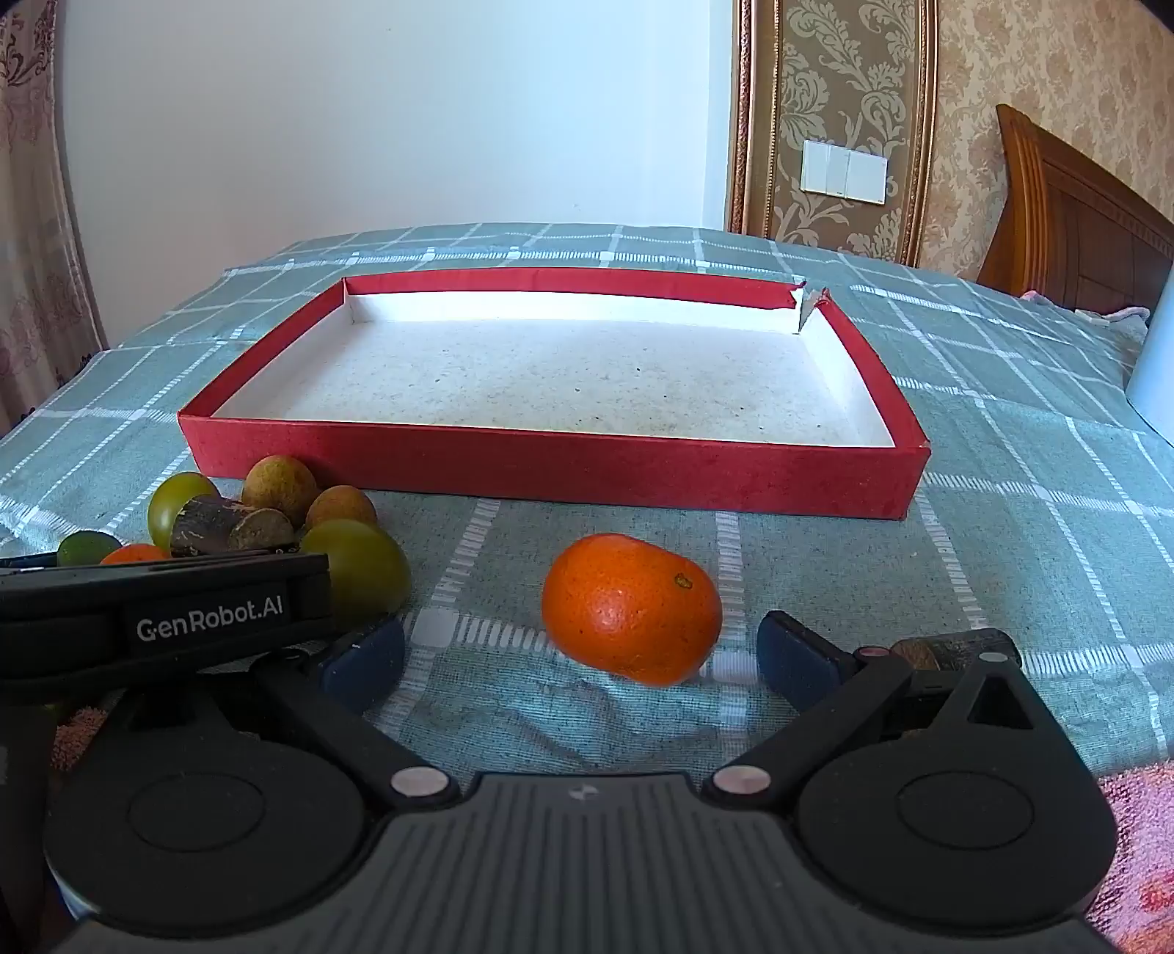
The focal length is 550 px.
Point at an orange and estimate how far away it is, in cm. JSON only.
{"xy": [629, 607], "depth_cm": 12.2}
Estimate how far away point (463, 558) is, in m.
0.185
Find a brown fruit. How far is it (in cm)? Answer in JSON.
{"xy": [344, 501], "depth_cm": 17.3}
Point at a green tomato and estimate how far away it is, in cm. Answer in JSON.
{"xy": [185, 485], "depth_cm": 16.4}
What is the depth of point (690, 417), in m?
0.256
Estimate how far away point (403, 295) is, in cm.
34.4
